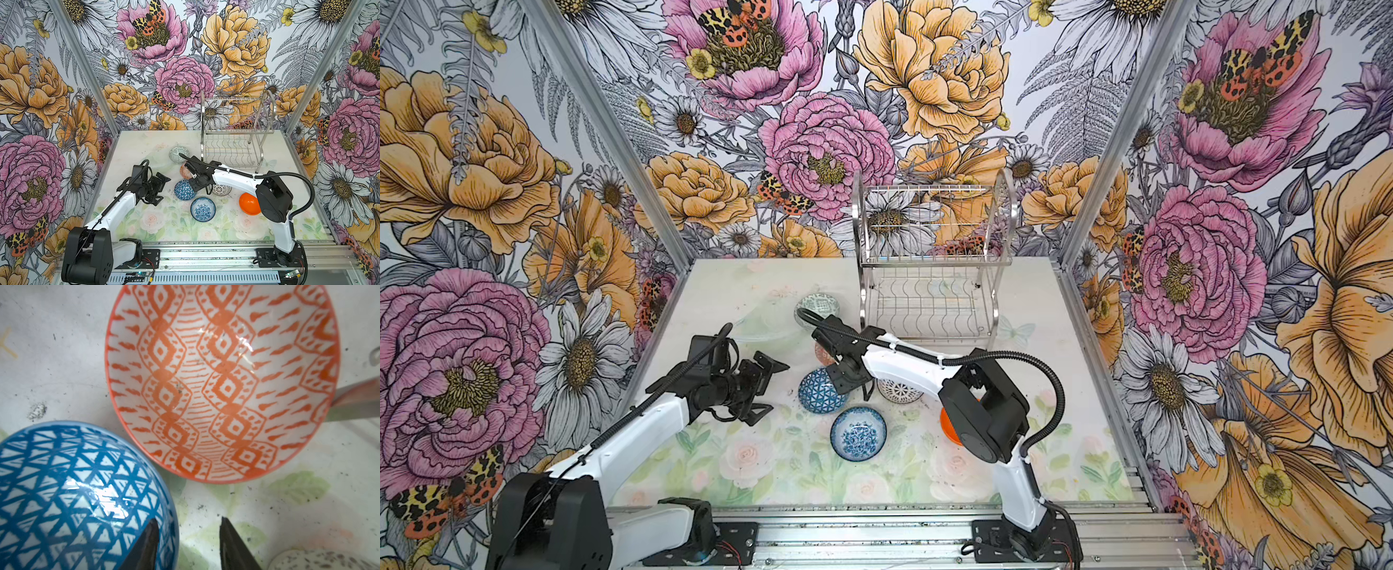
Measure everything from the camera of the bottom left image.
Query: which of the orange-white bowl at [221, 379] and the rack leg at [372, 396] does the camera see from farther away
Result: the orange-white bowl
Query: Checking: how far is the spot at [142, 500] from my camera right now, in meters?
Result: roughly 0.131 m
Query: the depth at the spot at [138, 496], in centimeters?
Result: roughly 13.1 cm
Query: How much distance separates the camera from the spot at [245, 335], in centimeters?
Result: roughly 12.2 cm
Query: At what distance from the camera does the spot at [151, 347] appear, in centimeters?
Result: roughly 10.7 cm
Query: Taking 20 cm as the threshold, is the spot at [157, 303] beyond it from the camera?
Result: no
